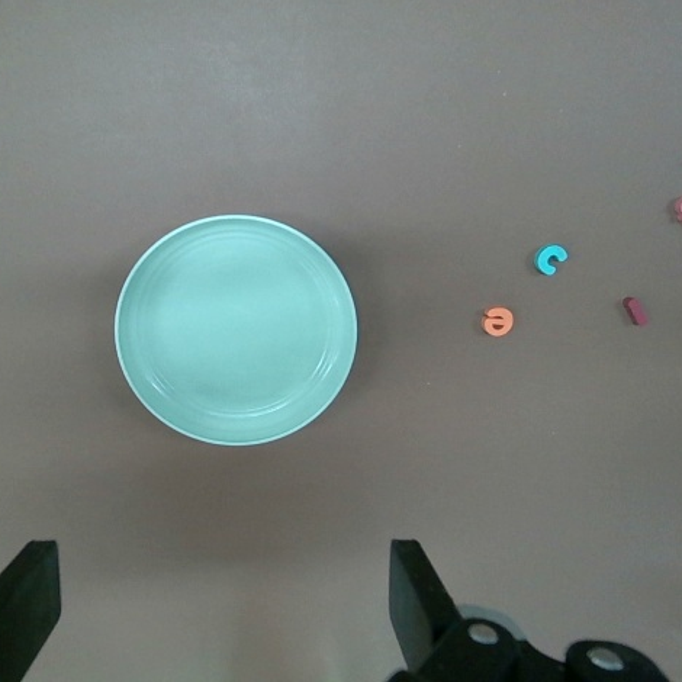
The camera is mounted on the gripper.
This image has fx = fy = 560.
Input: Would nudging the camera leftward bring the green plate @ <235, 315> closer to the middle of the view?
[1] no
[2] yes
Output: [2]
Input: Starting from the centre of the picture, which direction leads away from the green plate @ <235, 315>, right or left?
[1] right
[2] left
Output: [1]
